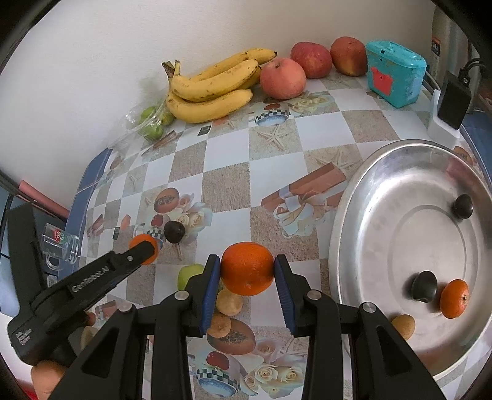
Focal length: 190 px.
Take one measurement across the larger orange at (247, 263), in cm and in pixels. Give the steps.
Physical span ≈ 3.7 cm
Edges: (247, 241), (247, 295)
Span in the image = 295 - 241 = 54 px
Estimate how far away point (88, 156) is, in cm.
53.4
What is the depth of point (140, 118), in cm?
38.7
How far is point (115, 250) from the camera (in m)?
0.270
